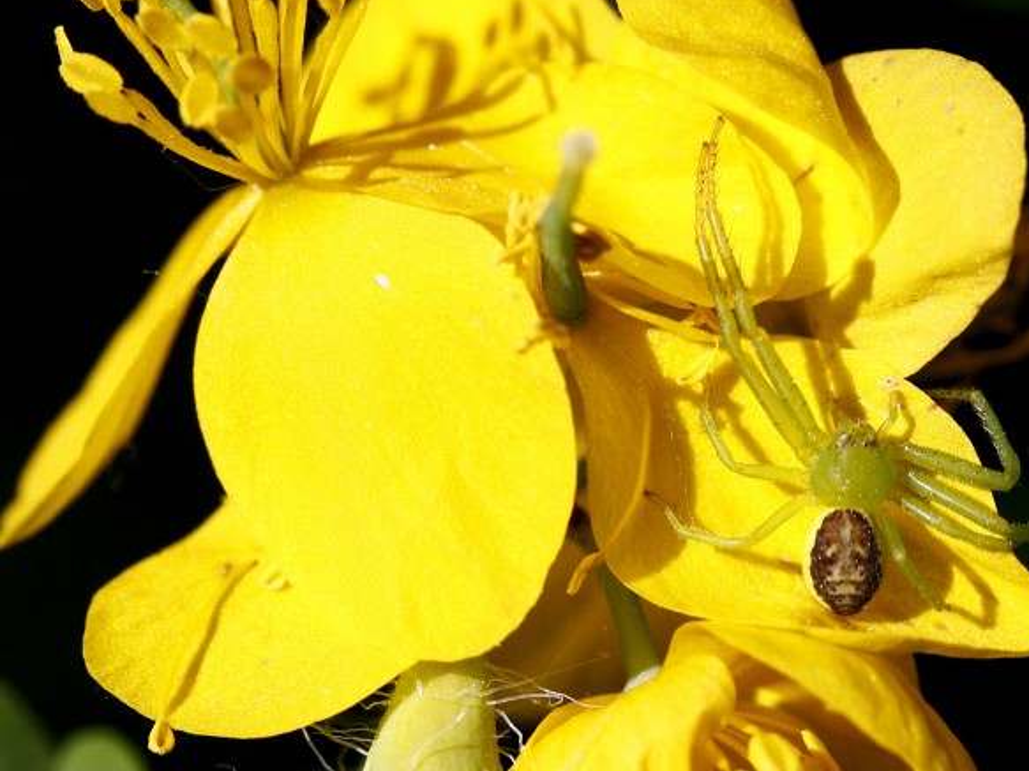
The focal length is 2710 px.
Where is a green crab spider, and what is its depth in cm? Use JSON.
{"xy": [848, 454], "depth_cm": 5.9}
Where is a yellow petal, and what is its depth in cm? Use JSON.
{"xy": [731, 501], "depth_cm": 6.0}
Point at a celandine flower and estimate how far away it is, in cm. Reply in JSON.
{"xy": [800, 226], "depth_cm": 5.9}
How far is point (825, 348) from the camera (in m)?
0.060
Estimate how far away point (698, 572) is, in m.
0.058
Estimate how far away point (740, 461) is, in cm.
6.0
